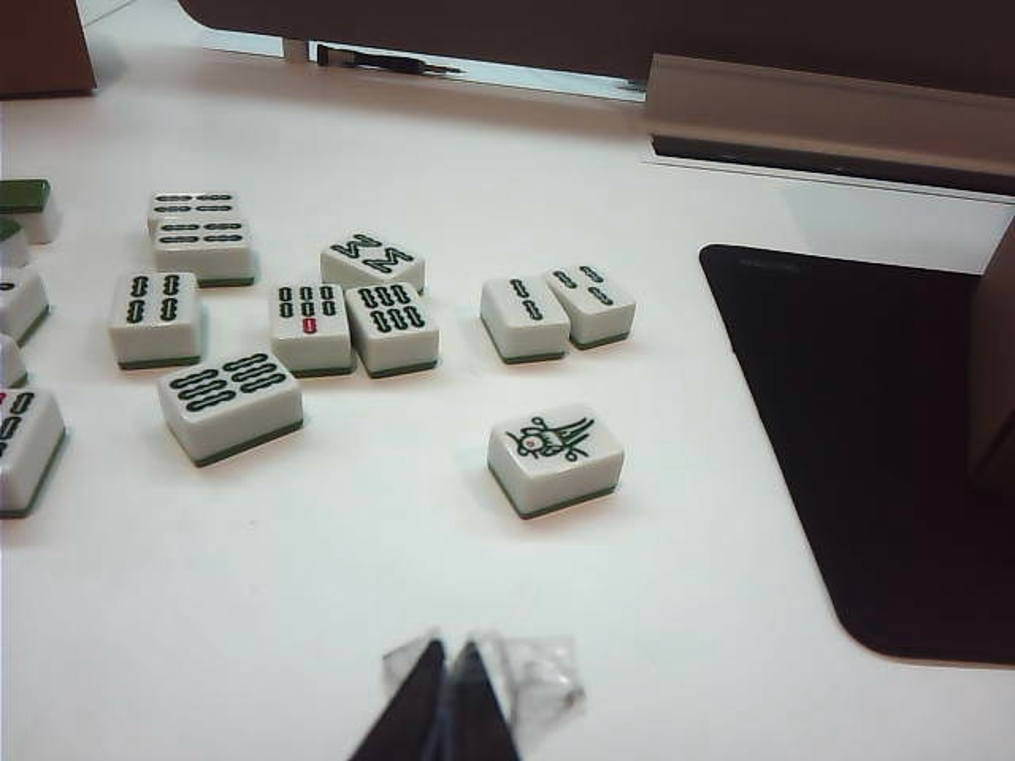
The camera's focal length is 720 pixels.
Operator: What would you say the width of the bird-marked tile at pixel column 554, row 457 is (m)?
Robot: 0.048 meters
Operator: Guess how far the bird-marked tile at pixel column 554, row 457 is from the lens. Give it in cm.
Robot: 26.4 centimeters
